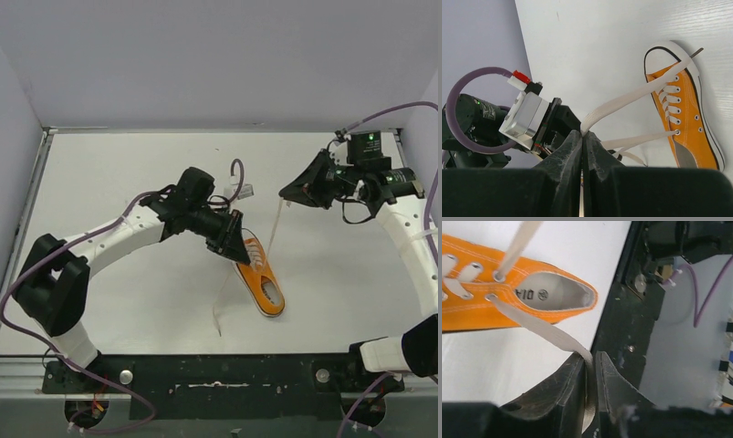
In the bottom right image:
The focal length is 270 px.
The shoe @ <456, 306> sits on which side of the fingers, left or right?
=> Left.
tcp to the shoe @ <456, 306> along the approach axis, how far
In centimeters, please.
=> ~5.5 cm.
